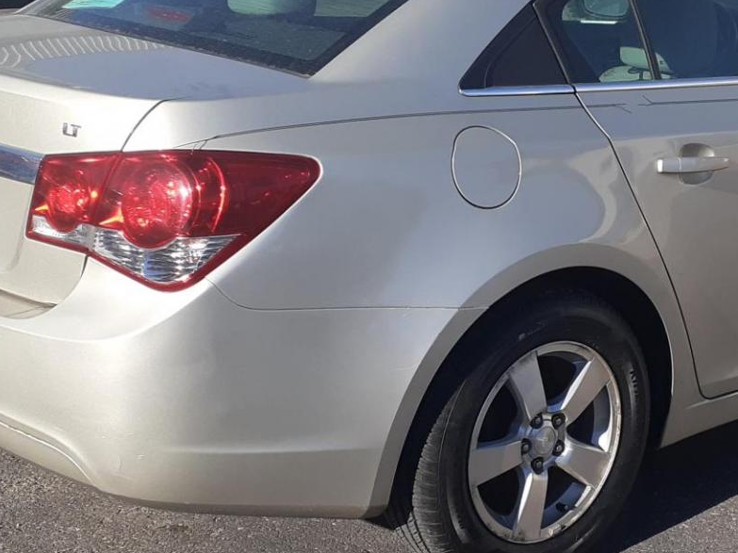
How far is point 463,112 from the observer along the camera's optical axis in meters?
3.19

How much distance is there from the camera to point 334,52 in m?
3.22

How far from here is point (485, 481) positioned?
339cm

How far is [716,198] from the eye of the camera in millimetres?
3545

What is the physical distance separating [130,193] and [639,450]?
4.56 feet

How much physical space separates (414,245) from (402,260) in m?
0.04

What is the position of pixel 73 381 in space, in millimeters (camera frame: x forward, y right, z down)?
(3003, -547, 196)

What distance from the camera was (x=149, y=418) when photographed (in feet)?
9.73

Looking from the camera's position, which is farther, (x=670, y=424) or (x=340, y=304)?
(x=670, y=424)

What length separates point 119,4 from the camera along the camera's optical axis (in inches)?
150

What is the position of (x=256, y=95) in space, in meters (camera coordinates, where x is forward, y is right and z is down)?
(3.02, -0.21, -0.35)

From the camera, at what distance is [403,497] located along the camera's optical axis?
10.7 feet

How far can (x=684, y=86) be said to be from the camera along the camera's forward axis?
3.59 m

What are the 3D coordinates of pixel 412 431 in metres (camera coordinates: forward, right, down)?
(3.18, 0.09, 0.32)

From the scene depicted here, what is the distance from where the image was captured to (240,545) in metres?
3.70

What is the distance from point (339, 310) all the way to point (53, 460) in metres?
0.64

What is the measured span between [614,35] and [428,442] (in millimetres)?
1066

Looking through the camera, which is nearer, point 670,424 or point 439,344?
point 439,344

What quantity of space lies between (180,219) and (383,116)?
1.51 ft

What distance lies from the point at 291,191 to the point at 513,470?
0.92 meters
